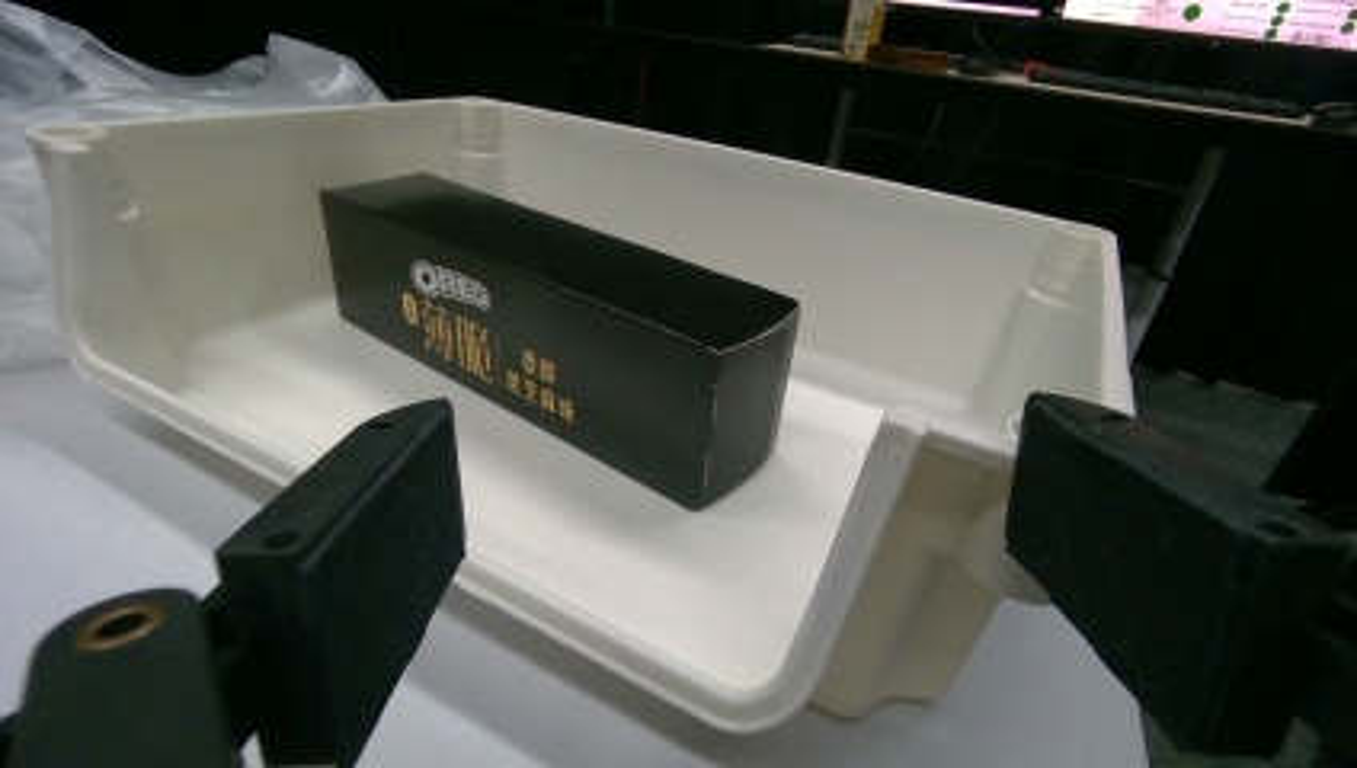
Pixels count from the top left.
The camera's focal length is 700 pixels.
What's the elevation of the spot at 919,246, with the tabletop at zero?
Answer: Its height is 2.2 inches.
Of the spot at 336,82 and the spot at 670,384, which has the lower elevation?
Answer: The spot at 670,384 is lower.
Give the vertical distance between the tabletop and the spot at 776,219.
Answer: Its height is 2.0 inches.
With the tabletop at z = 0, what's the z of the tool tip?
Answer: The drop is 3.1 inches.
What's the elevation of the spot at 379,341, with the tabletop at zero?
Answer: It's 0.0 inches up.
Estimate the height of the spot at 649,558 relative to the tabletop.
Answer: It's 0.0 inches up.
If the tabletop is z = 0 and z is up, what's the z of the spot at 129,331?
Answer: It's 1.1 inches up.
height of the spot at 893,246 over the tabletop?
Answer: It's 2.1 inches up.
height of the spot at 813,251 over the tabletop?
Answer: It's 1.7 inches up.
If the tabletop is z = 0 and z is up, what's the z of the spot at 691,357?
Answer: It's 2.1 inches up.
